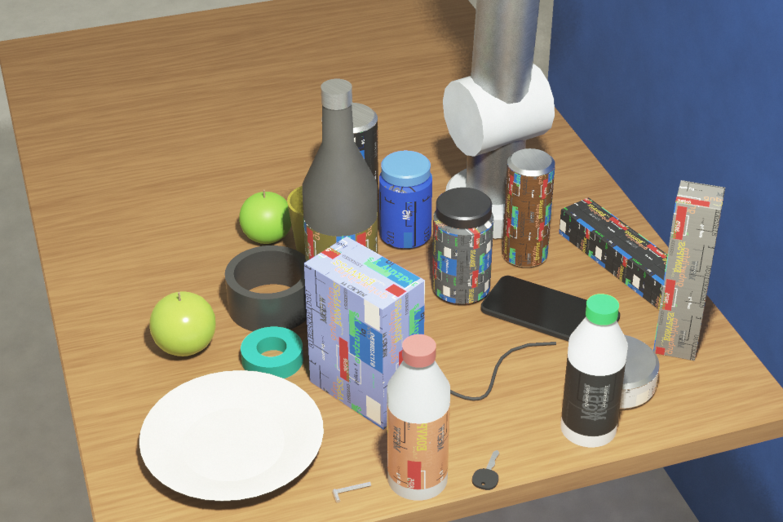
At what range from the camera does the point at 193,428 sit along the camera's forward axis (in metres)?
1.37

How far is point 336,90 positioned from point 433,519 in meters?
0.42

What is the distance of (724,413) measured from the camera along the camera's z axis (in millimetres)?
1394

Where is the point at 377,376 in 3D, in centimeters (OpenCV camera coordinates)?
(-1.4, 11.2, 133.9)

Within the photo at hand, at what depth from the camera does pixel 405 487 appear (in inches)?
50.95

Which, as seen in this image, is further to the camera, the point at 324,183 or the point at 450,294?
the point at 450,294

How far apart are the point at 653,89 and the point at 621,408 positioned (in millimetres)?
748

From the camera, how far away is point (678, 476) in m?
2.19

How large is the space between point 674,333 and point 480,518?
2.620 ft

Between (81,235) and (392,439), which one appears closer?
(392,439)

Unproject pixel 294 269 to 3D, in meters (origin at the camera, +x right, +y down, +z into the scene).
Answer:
(-0.109, 0.010, 1.537)

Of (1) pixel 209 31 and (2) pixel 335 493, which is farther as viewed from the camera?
(1) pixel 209 31

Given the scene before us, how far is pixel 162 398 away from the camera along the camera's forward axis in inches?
54.55

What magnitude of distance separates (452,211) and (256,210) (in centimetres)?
25.2

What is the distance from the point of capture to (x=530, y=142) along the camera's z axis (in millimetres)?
1797

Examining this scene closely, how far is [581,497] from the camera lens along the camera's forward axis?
2188mm

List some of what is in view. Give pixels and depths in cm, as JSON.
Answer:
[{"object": "bottle", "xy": [418, 422], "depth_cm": 123.9}, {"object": "phone", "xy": [535, 307], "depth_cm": 151.6}]

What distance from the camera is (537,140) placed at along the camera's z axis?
1800 millimetres
